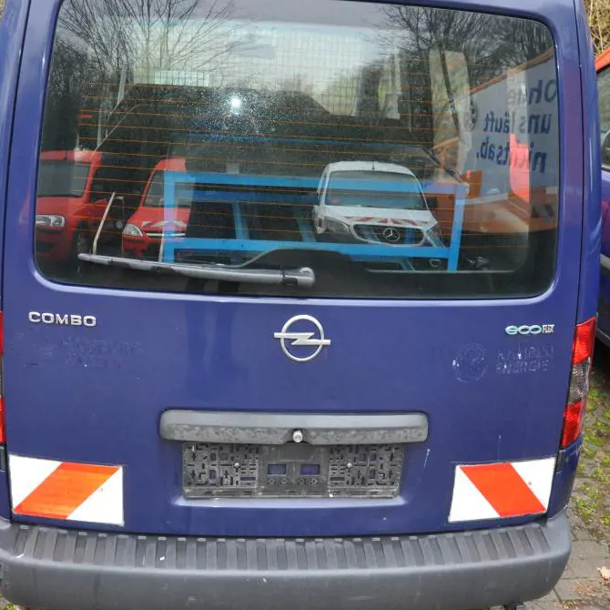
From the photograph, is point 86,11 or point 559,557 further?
point 559,557

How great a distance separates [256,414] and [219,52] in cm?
98

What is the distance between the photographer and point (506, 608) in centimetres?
246

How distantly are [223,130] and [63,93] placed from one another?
0.42 m

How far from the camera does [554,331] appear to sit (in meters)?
2.18

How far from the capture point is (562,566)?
2.30 metres

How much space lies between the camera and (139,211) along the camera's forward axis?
78.8 inches

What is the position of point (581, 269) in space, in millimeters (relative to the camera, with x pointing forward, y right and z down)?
(2183, 812, -103)

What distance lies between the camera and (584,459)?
4.15m

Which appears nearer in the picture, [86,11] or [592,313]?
[86,11]

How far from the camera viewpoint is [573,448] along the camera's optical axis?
2.37m

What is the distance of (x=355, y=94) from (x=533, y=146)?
0.53m

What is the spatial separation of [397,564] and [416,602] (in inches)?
5.2

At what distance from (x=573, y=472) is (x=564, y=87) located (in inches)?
47.3

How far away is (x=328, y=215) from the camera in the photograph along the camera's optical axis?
6.70ft

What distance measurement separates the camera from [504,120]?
6.82ft

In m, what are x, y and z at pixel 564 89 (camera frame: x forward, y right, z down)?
(2.07, 0.72, -0.60)

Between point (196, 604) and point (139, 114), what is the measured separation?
1373mm

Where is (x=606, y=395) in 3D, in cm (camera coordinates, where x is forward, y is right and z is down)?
(492, 201, 60)

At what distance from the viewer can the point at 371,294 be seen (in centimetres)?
206
